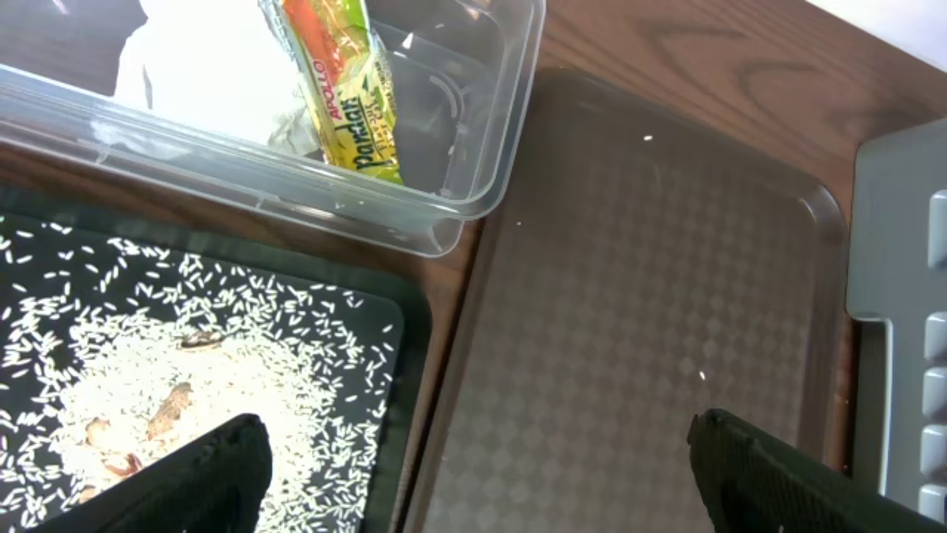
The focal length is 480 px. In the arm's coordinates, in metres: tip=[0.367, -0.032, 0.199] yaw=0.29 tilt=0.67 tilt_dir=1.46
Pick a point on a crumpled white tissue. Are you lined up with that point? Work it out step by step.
Crumpled white tissue: at (193, 67)
Where the gripper would land if lowered straight down: (372, 373)
Error right in the image ≈ -0.109 m
Error up in the image ≈ 0.170 m
Image right, in the arm's axes = (cos(yaw), sin(yaw)) = (cos(0.29), sin(0.29)) = (0.958, 0.286)
Image up, in the arm's axes = (-sin(yaw), cos(yaw)) = (-0.286, 0.958)
Move = error right × image right + error up × image up = -0.109 × (0.958, 0.286) + 0.170 × (-0.286, 0.958) = (-0.153, 0.132) m
Target = tip + move = (0.367, -0.032) + (-0.153, 0.132) = (0.214, 0.100) m
Distance to move = √((-0.153)² + 0.132²) = 0.202 m
Lined up (within 0.02 m)? 0.202 ≥ 0.02, so no
